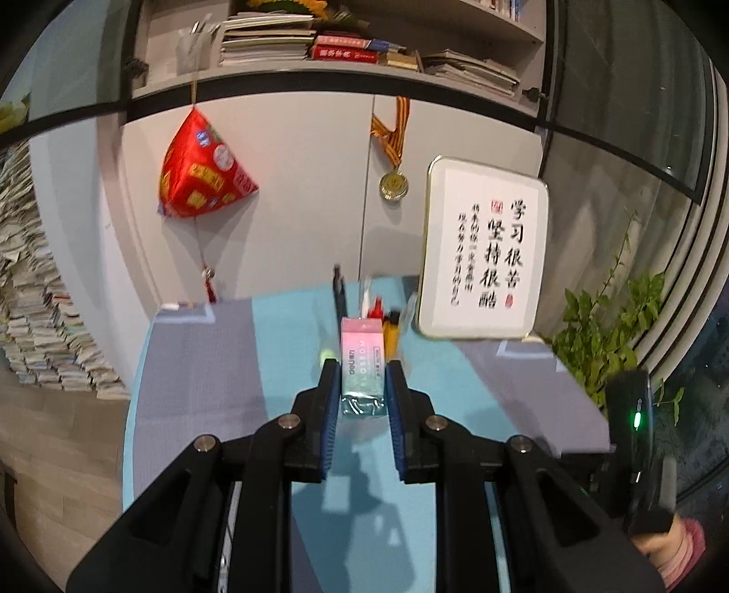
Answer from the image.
The camera sees the leafy plant @ x=601, y=337 at a depth of 0.43 m.
Of the red tetrahedral ornament @ x=200, y=175 and the medal @ x=393, y=184, the one with the larger depth is the medal.
Of the pair point x=582, y=446 and point x=172, y=338, the one farther out is point x=172, y=338.
Seen from the camera, the framed calligraphy panel @ x=485, y=248 lies at a depth of 0.34 m.
Along the camera's viewing axis, point x=377, y=102 is 0.46 m out.
The camera is separated from point x=355, y=481 by 0.22 m.
The distance from the camera to point x=427, y=411 is 0.09 m.
